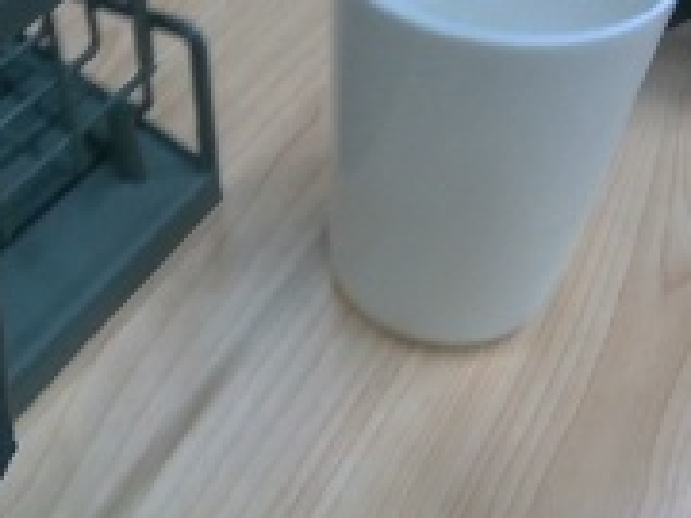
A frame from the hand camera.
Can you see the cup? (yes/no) Yes.
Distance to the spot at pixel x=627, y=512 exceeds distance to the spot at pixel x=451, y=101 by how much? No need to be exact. Approximately 4 centimeters.
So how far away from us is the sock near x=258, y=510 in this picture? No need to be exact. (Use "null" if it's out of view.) null
